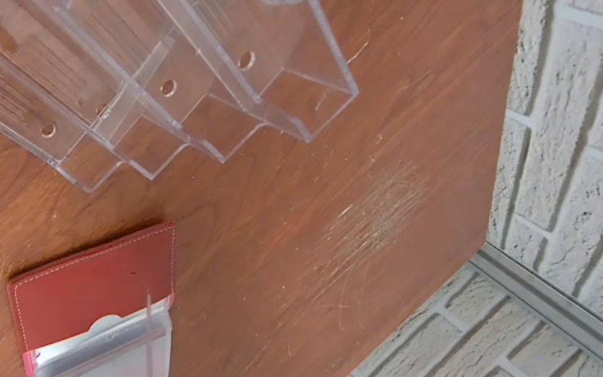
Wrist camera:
The dark red card holder at <93, 297> lies at roughly 28 cm from the camera.
From where the picture was taken, the surface at <386, 261> is about 59 cm away.
The dark red card holder at <93, 297> and the surface at <464, 294> are 66 cm apart.
